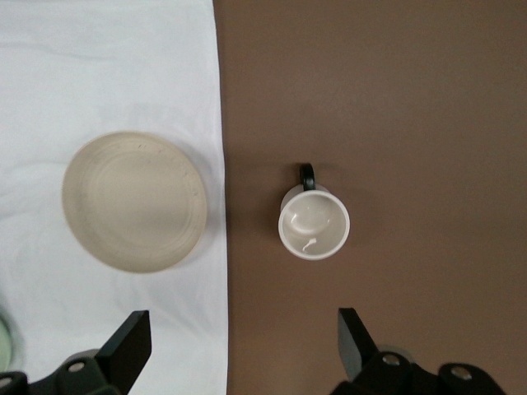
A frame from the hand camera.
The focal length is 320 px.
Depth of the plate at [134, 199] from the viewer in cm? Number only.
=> 50.6
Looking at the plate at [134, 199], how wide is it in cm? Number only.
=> 22.4
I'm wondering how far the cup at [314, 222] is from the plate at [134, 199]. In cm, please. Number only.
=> 28.7
